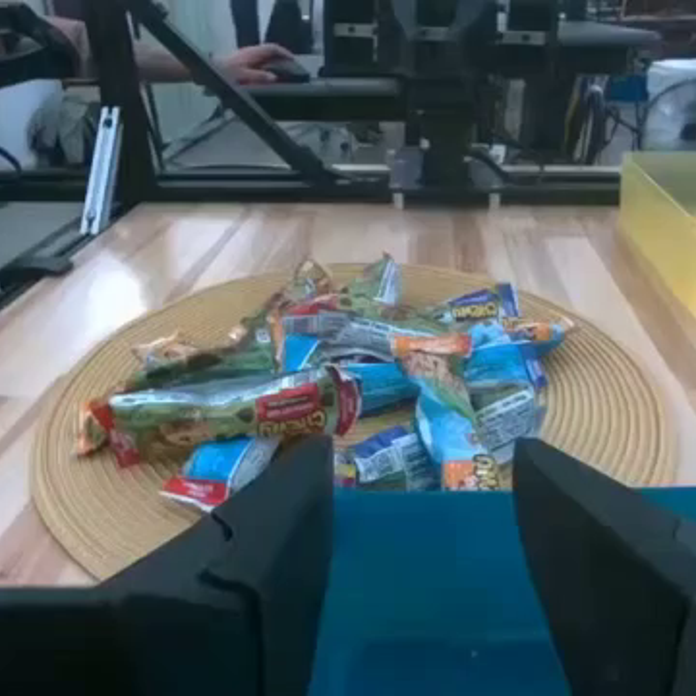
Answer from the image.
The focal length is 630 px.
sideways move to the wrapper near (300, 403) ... Left 4 centimetres
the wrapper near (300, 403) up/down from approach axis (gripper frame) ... Down 7 centimetres
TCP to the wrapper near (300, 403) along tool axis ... 18 centimetres
